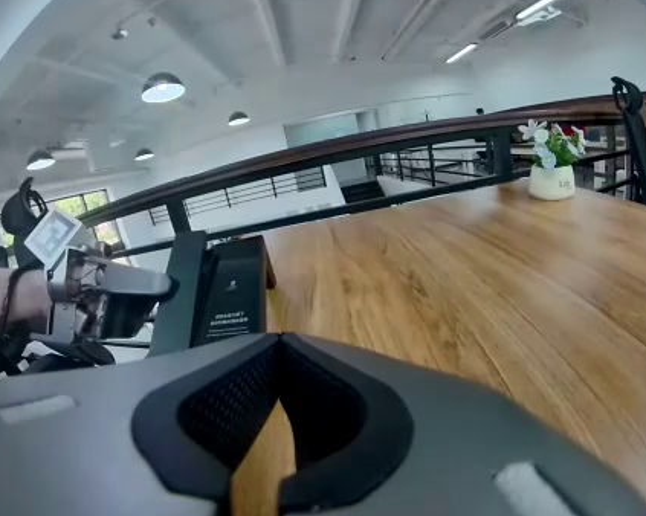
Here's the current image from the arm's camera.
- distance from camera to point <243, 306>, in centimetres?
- Estimated at 24.1 cm.
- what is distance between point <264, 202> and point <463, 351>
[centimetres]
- It's about 540.6 cm.
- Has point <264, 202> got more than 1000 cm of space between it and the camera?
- no
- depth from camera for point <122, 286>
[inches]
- 7.7 in or so.
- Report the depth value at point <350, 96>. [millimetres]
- Roughly 4619 mm.
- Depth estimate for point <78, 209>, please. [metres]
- I'd estimate 3.057 m.
